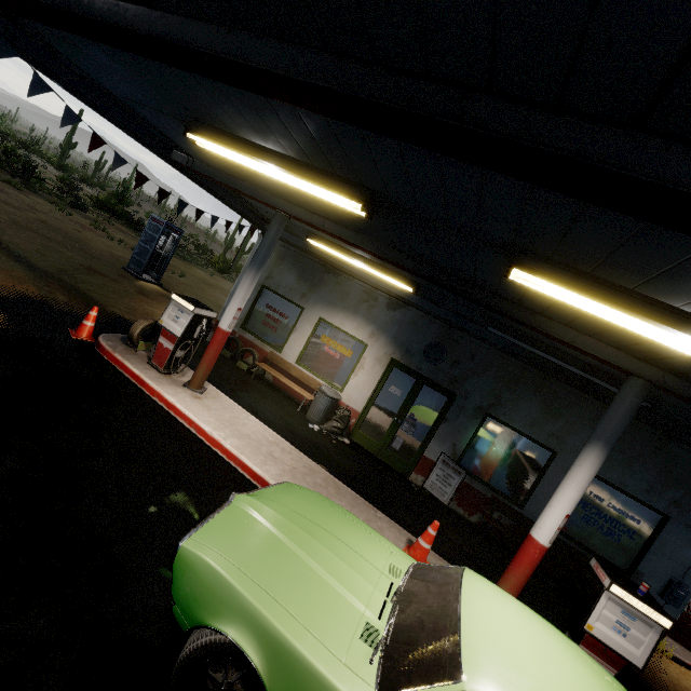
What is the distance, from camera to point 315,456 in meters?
7.45

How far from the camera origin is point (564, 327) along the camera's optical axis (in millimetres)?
4723

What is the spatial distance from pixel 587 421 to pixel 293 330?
7.87 m

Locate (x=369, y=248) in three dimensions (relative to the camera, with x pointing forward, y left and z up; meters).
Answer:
(5.76, -0.40, 1.61)

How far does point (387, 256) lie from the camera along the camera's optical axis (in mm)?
5648

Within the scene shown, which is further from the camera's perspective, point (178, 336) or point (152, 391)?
point (178, 336)

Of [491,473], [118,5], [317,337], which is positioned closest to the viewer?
[118,5]

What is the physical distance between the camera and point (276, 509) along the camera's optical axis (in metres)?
3.49

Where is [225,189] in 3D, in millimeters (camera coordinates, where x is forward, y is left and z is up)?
(8977, 3128, 4053)

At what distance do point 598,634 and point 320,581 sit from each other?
381 centimetres

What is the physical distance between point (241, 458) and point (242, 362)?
523cm

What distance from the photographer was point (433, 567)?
3.55 m

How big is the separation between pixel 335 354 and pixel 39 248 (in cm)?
1025

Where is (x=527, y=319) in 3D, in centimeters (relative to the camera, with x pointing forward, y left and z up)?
(488, -257, 37)

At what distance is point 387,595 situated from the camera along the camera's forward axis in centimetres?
309

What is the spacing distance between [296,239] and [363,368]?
14.6 ft

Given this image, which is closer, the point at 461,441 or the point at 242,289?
the point at 242,289

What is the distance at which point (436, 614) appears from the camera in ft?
9.01

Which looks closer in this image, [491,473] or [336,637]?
[336,637]

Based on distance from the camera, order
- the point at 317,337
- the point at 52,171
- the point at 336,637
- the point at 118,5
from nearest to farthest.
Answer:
1. the point at 336,637
2. the point at 118,5
3. the point at 317,337
4. the point at 52,171

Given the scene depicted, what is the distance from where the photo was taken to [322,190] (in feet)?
13.0

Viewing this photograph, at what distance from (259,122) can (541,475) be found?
28.8 ft

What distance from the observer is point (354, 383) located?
970 cm
